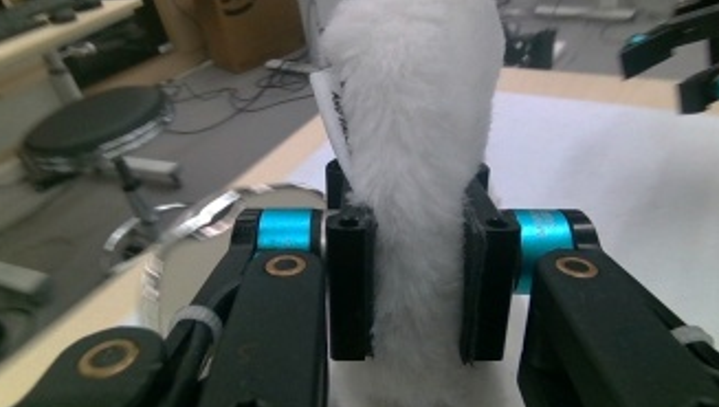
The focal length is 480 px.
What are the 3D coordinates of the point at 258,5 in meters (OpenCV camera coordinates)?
(-0.547, -1.069, 2.543)

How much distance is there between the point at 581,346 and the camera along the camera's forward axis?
0.197ft

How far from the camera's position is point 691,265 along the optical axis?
33.7 cm

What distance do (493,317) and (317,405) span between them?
47 mm

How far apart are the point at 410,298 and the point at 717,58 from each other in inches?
14.63

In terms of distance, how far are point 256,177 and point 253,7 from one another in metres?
2.270

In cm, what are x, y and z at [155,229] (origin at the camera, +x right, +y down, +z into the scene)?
(-55.9, 7.2, 130.5)

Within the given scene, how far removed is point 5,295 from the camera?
1.379 metres

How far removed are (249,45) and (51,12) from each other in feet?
4.284

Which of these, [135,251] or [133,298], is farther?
[135,251]

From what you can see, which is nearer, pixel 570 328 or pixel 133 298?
pixel 570 328

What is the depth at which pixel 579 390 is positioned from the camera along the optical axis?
0.202 feet

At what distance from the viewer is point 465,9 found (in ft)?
0.319

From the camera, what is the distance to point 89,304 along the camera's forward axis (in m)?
0.408

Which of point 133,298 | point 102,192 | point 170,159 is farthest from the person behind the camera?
point 170,159

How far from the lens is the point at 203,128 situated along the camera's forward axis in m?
2.113

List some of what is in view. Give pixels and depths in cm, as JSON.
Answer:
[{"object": "fur", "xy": [412, 100], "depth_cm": 9.1}]

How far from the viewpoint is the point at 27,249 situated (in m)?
1.545
